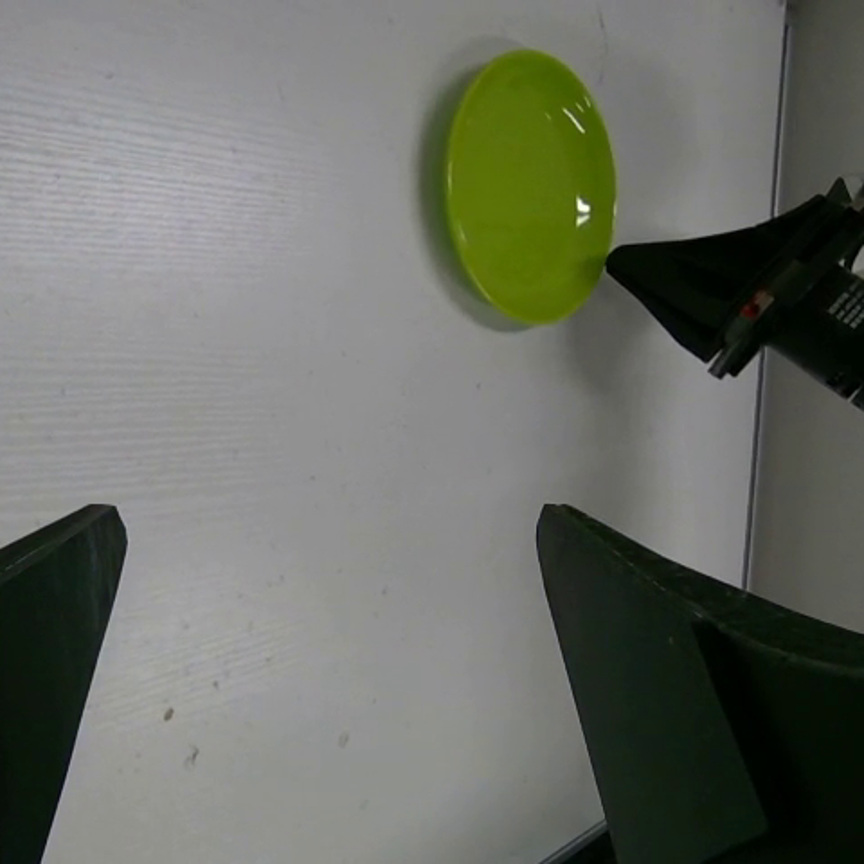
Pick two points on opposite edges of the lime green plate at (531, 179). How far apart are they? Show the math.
True size ≈ 15.0 cm
Edge pixels: (531, 51), (531, 323)
Size in the image = 323 − 51 = 272 px
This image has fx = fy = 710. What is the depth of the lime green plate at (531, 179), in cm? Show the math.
Distance = focal length × true size ÷ size in the image = 710 × 15.0 ÷ 272 = 39.2 cm
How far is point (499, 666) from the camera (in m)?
0.45
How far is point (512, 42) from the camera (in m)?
0.40
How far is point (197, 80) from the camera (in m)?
0.29
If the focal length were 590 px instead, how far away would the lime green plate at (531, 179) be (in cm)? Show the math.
Distance = focal length × true size ÷ size in the image = 590 × 15.0 ÷ 272 = 32.5 cm
